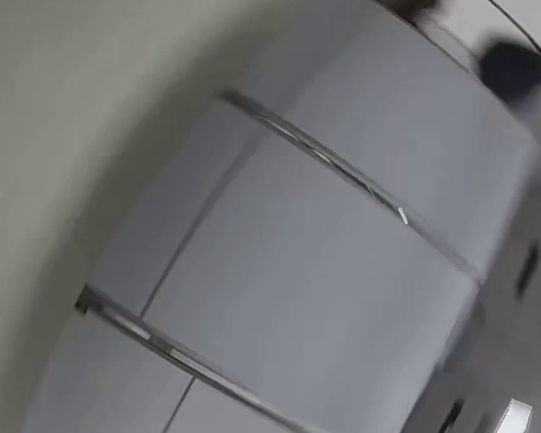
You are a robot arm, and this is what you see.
The estimated depth of point (x=150, y=255) from the camera is 1.4 metres.
Seen from the camera, point (x=195, y=311) lies at a depth of 1.4 metres.
Weighing point (x=437, y=169) against point (x=225, y=349) for camera distance, the nearer is point (x=225, y=349).
In this image, the depth of point (x=480, y=69) is roughly 2.9 metres.
Looking at point (x=350, y=241) and point (x=520, y=56), the one further back is point (x=520, y=56).
